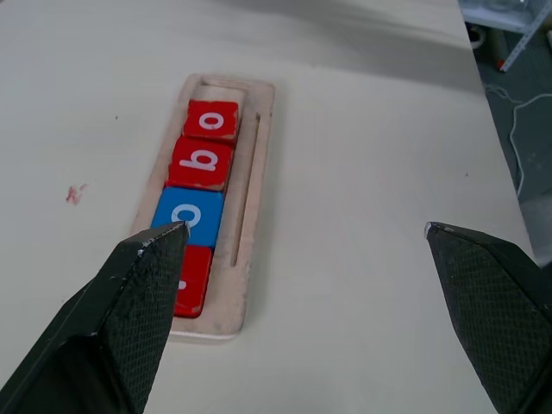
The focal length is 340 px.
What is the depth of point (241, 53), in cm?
24.9
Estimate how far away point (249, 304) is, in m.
0.154
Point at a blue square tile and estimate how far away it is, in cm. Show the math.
Position in the image: (198, 207)
Opposite edges: (156, 210), (219, 221)
Span in the image = √((219 - 156)² + (221 - 210)²) = 64 px
Actual span ≈ 3.1 cm
Depth = focal length × actual span / span in the image = 340 × 3.1 / 64 = 16.5 cm
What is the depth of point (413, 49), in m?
0.281
